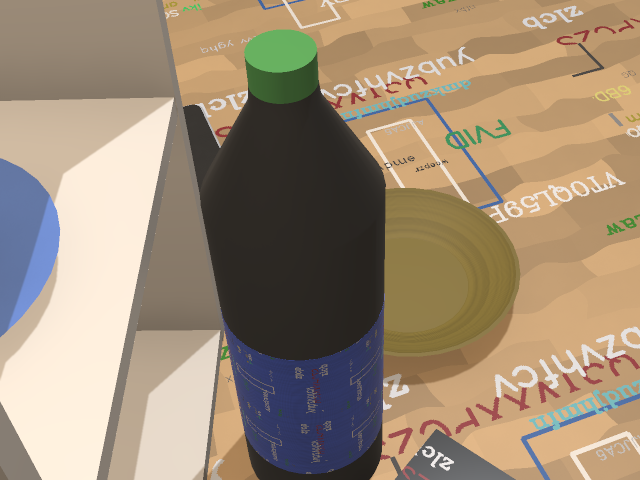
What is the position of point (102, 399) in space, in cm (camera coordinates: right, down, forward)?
(-8.8, 6.4, 37.2)

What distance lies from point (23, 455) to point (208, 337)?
0.381m

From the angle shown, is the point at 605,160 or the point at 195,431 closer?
the point at 195,431

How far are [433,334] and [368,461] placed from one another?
12.1cm

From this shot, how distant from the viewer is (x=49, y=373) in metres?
0.382

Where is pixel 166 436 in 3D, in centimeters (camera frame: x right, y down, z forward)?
(-10.0, 12.8, 59.9)

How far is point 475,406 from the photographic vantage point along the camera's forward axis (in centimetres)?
62.1

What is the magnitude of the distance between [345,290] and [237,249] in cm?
5.6

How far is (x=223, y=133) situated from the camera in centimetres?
82.4

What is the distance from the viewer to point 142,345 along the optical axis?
0.651m

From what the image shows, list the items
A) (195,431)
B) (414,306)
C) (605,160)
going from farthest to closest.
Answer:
(605,160) > (414,306) > (195,431)

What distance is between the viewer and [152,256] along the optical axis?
60.1 cm

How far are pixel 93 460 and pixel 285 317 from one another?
12.0cm

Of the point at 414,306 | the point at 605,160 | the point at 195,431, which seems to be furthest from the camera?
the point at 605,160

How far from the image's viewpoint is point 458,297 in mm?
680

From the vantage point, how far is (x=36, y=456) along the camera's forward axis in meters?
0.356

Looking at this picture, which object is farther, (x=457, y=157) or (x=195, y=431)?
(x=457, y=157)

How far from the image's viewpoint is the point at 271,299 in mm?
430

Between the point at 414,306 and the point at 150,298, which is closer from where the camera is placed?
the point at 150,298

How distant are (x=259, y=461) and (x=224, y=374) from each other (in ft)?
0.316

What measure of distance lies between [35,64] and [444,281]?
1.115 feet

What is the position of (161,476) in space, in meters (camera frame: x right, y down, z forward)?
(-0.100, 0.149, 0.580)

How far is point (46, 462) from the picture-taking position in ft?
1.161
